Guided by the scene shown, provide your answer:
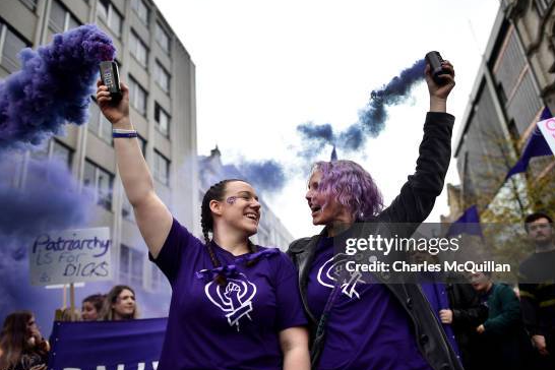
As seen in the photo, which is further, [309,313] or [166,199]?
[166,199]

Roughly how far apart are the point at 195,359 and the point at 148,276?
1563cm

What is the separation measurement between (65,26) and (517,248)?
18153 mm

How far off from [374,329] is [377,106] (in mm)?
2207

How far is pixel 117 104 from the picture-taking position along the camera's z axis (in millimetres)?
1990

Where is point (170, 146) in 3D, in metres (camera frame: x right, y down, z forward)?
(-4.55, -1.62, 19.23)

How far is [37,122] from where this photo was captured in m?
7.50

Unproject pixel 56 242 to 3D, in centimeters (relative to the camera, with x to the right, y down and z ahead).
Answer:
(-325, 84, 666)

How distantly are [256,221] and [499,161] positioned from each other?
796 inches

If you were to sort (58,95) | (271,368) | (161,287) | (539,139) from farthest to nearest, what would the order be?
(161,287) → (539,139) → (58,95) → (271,368)

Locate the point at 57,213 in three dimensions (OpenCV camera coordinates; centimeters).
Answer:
(-544, 72, 1120)

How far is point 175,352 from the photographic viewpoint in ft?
5.56

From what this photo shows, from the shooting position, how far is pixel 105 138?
593 inches

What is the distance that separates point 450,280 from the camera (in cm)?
422

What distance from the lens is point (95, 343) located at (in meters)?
3.40

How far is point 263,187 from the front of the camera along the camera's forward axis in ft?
23.3

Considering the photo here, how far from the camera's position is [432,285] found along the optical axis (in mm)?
3215

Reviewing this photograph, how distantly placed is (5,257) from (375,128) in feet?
30.0

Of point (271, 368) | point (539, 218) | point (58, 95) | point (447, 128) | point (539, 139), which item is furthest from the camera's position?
point (539, 139)

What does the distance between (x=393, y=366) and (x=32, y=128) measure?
25.4 ft

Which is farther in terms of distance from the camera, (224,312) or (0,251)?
(0,251)

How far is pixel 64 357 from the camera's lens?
128 inches

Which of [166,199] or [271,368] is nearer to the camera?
[271,368]
